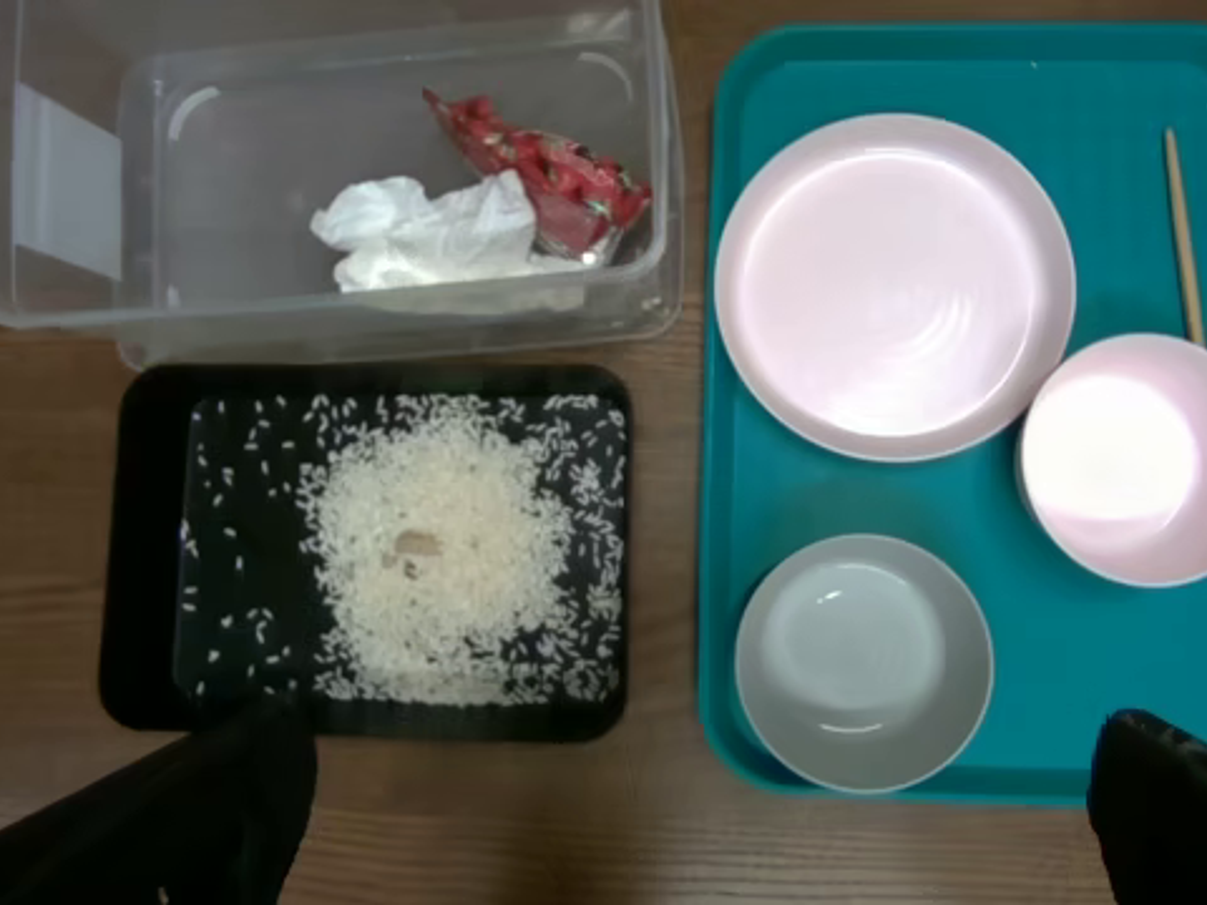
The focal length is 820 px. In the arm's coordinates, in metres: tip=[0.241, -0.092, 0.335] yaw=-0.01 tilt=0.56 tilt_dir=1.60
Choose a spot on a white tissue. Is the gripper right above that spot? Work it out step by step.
White tissue: pixel (416, 240)
Where the gripper would land: (717, 587)
Error right in the picture ≈ -0.156 m
Error up in the picture ≈ 0.174 m
Picture right, in the arm's axes = (cos(yaw), sin(yaw)) = (cos(-0.01), sin(-0.01)) = (1.000, -0.010)
Picture up, in the arm's axes = (-sin(yaw), cos(yaw)) = (0.010, 1.000)
Move = error right × picture right + error up × picture up = -0.156 × (1.000, -0.010) + 0.174 × (0.010, 1.000) = (-0.154, 0.176) m
Target = tip + move = (0.241, -0.092) + (-0.154, 0.176) = (0.087, 0.084) m
Distance to move = √((-0.154)² + 0.176²) = 0.234 m
Lined up (within 0.02 m)? 0.234 ≥ 0.02, so no
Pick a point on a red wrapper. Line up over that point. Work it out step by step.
Red wrapper: pixel (589, 199)
Where the gripper would land: (717, 587)
Error right in the picture ≈ -0.067 m
Error up in the picture ≈ 0.193 m
Picture right, in the arm's axes = (cos(yaw), sin(yaw)) = (cos(-0.01), sin(-0.01)) = (1.000, -0.010)
Picture up, in the arm's axes = (-sin(yaw), cos(yaw)) = (0.010, 1.000)
Move = error right × picture right + error up × picture up = -0.067 × (1.000, -0.010) + 0.193 × (0.010, 1.000) = (-0.065, 0.194) m
Target = tip + move = (0.241, -0.092) + (-0.065, 0.194) = (0.176, 0.102) m
Distance to move = √((-0.065)² + 0.194²) = 0.205 m
Lined up before moving (within 0.02 m)? 0.205 ≥ 0.02, so no
